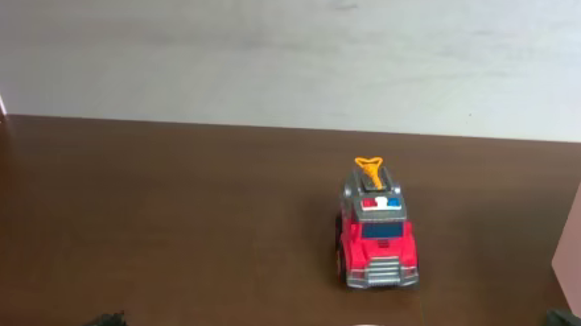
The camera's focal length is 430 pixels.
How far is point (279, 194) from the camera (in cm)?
47.1
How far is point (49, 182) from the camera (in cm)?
48.4
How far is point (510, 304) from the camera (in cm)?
33.5
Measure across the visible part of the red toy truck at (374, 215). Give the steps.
Real size ≈ 11.1 cm
Opposite edges: (371, 159), (379, 285)
Apparent size = √((379 - 371)² + (285 - 159)²) = 126 px
